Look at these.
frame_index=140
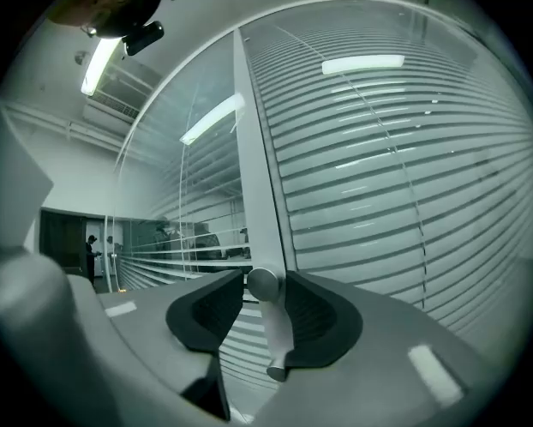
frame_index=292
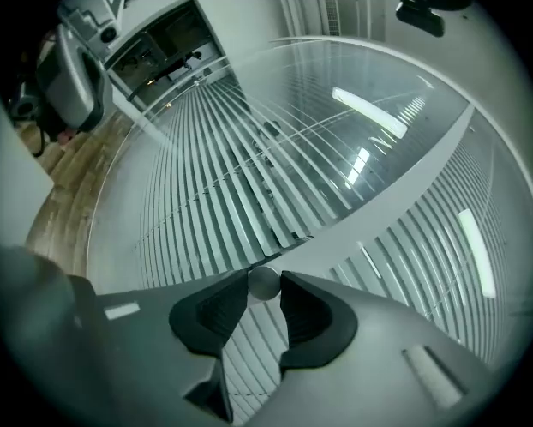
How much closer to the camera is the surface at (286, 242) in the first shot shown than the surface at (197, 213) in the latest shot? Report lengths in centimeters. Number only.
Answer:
9.4
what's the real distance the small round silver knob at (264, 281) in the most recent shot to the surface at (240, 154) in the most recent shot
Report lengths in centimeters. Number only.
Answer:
21.9
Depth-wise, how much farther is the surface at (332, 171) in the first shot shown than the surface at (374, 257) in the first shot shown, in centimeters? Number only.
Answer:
2.7
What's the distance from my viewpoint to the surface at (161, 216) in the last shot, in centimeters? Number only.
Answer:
24.3
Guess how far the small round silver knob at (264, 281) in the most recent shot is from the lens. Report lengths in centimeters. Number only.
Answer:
10.5
